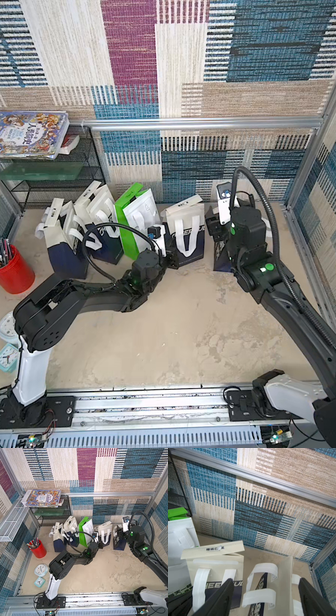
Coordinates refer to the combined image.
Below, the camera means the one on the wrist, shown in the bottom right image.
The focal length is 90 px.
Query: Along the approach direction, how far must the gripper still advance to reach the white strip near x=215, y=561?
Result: 10.0 cm
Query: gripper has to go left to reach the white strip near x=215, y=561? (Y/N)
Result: Y
